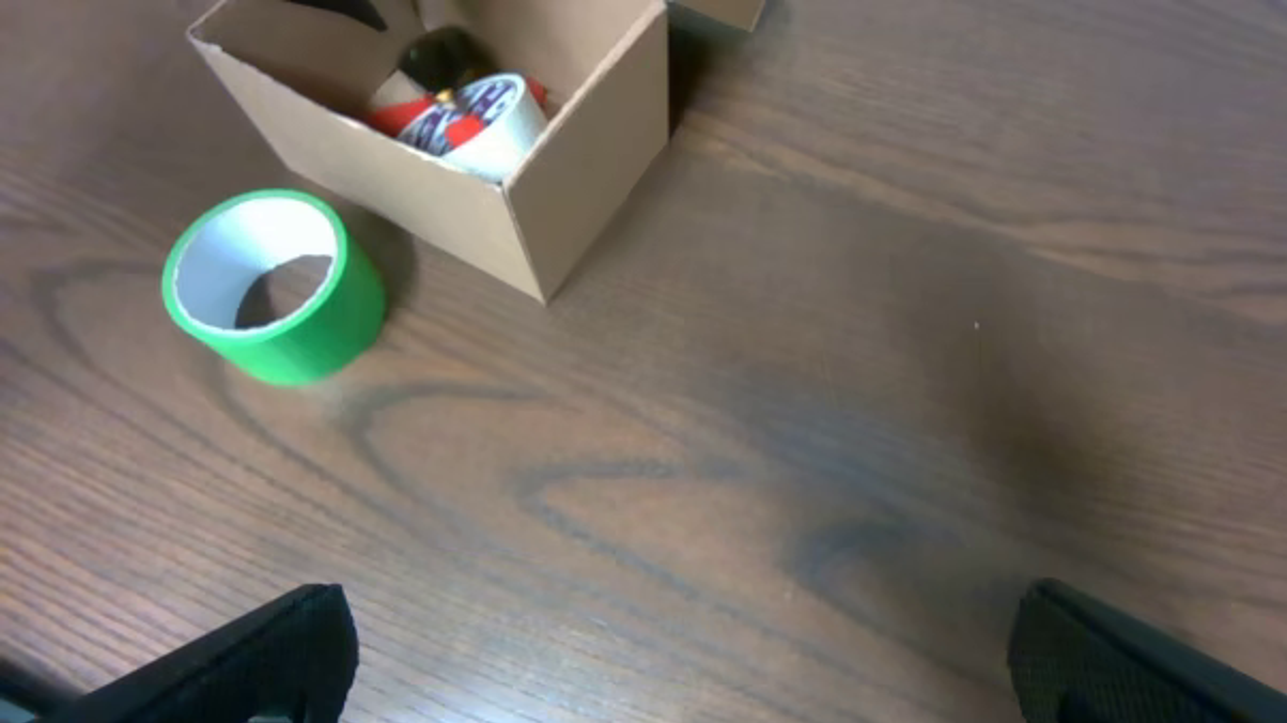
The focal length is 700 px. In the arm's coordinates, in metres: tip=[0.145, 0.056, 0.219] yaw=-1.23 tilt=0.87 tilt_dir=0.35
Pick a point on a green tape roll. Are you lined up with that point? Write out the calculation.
Green tape roll: at (268, 227)
Where the gripper would land if lowered vertically: (684, 684)
Error right in the image ~ -0.221 m
Error up in the image ~ 0.220 m
Image right, in the arm's axes = (cos(yaw), sin(yaw)) = (cos(-1.23), sin(-1.23)) = (0.334, -0.942)
Image up, in the arm's axes = (-sin(yaw), cos(yaw)) = (0.942, 0.334)
Move = error right * image right + error up * image up = -0.221 * (0.334, -0.942) + 0.220 * (0.942, 0.334) = (0.133, 0.282) m
Target = tip + move = (0.145, 0.056) + (0.133, 0.282) = (0.278, 0.338) m
Length of the move = sqrt(0.133**2 + 0.282**2) = 0.312 m
Lined up (within 0.02 m)? 0.312 >= 0.02, so no
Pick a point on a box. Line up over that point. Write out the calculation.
Box: at (302, 63)
Where the gripper would land if lowered vertically: (684, 684)
Error right in the image ~ -0.213 m
Error up in the image ~ 0.313 m
Image right, in the arm's axes = (cos(yaw), sin(yaw)) = (cos(-1.23), sin(-1.23)) = (0.334, -0.942)
Image up, in the arm's axes = (-sin(yaw), cos(yaw)) = (0.942, 0.334)
Move = error right * image right + error up * image up = -0.213 * (0.334, -0.942) + 0.313 * (0.942, 0.334) = (0.224, 0.305) m
Target = tip + move = (0.145, 0.056) + (0.224, 0.305) = (0.369, 0.361) m
Length of the move = sqrt(0.224**2 + 0.305**2) = 0.378 m
Lined up already (within 0.02 m)? 0.378 >= 0.02, so no
